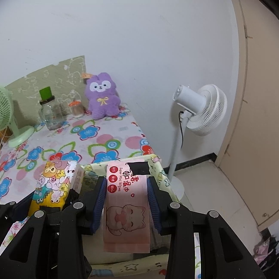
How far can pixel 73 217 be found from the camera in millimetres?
59

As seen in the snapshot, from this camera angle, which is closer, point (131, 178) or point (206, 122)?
point (131, 178)

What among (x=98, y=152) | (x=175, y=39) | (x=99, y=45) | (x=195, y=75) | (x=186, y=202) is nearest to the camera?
(x=98, y=152)

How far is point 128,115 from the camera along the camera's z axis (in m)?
0.534

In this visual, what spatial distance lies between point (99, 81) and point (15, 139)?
0.490 meters

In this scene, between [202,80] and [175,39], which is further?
[202,80]

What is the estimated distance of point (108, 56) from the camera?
1.704 ft

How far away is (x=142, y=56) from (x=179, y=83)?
267 millimetres

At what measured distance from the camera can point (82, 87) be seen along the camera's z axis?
565mm

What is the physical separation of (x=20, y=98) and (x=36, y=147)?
1.137 feet

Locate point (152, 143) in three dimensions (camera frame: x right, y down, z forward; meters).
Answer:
(0.085, 0.028, 0.889)

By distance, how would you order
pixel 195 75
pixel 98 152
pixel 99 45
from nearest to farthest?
1. pixel 98 152
2. pixel 99 45
3. pixel 195 75

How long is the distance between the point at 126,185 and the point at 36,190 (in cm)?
9.7

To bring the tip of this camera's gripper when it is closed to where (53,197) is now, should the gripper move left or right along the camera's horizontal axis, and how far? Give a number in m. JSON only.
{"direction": "left", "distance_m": 0.069}

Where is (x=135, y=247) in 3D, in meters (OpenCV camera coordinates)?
(-0.001, 0.089, 0.083)

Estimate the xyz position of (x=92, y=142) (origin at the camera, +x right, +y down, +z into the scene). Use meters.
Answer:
(-0.145, 0.008, 0.396)

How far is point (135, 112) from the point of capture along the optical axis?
729mm

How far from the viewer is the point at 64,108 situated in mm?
584

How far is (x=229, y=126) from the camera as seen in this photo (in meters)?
0.953

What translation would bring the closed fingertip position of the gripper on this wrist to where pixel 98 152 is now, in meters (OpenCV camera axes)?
(-0.103, -0.009, 0.232)

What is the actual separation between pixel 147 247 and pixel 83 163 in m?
0.285

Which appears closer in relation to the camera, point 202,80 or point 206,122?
point 206,122

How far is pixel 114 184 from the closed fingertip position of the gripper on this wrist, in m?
0.016

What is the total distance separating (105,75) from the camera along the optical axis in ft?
1.776

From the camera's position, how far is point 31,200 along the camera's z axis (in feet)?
0.304

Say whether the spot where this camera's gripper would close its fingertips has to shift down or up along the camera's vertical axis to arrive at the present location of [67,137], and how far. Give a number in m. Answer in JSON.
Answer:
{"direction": "up", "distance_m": 0.052}

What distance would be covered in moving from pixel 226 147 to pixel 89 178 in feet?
4.034
